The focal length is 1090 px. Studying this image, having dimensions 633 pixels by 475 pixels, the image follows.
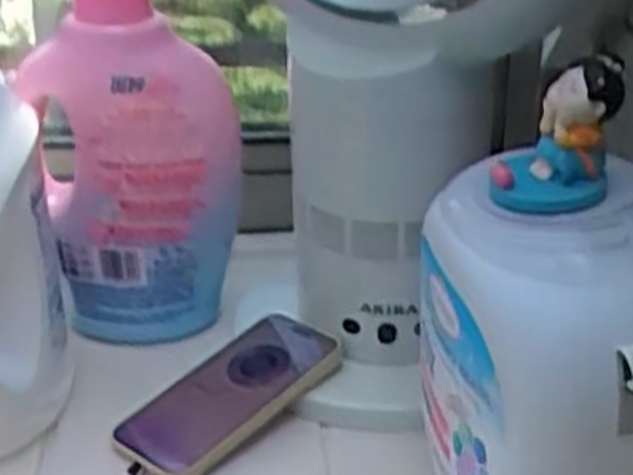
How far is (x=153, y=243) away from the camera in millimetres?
761

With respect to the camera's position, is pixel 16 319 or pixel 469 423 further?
pixel 16 319

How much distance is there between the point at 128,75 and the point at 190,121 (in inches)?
1.92

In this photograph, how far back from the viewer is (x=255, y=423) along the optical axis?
74.2 cm

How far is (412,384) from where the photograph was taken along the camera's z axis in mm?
744

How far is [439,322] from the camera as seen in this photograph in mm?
605

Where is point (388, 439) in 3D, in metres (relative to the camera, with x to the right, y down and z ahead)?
(0.048, 0.135, 0.730)

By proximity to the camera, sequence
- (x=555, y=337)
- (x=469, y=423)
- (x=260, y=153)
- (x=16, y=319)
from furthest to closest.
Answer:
1. (x=260, y=153)
2. (x=16, y=319)
3. (x=469, y=423)
4. (x=555, y=337)

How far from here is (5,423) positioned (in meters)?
0.689

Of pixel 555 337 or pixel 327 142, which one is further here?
pixel 327 142

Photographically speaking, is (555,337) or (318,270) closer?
(555,337)

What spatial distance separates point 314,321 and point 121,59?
0.227 meters

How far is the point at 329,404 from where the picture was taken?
0.743 m

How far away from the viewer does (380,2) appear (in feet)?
2.123

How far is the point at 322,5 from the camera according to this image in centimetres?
65.2

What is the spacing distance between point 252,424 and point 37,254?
0.593 ft

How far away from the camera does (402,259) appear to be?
703mm

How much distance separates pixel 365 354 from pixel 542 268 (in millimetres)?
257

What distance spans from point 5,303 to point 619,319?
0.357m

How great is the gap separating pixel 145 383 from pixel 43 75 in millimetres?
217

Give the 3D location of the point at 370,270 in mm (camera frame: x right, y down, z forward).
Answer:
(36, 22, 725)

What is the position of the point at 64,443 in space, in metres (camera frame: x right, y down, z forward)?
(-0.162, 0.133, 0.720)

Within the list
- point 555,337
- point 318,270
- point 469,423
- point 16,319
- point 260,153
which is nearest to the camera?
point 555,337
